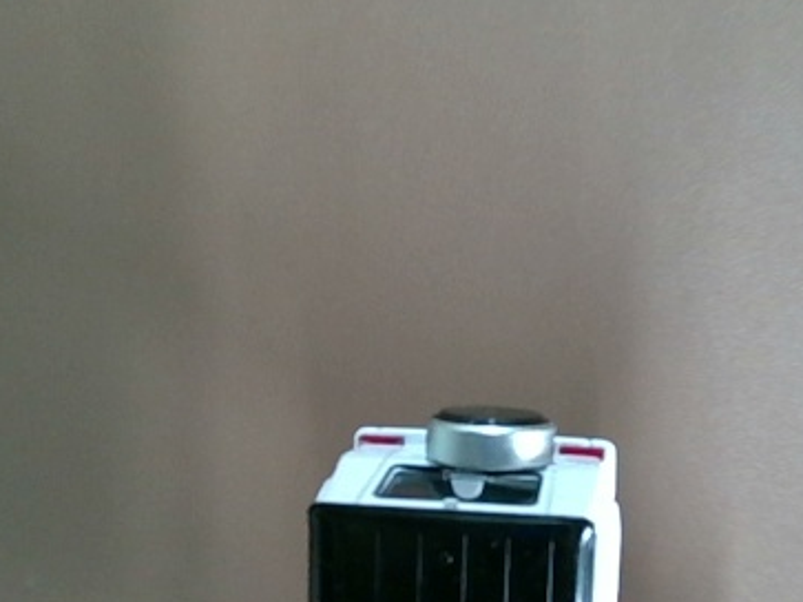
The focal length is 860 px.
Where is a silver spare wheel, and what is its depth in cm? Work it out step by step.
Position in the image: (492, 441)
Edge pixels: (425, 441), (554, 441)
Span in pixels = 554 - 425 = 129 px
Real span ≈ 2.0 cm
Distance = focal length × real span / span in pixels = 860 × 2.0 / 129 = 13.3 cm
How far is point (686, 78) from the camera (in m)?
0.180
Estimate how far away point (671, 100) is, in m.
0.180
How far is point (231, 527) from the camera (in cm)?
19.8
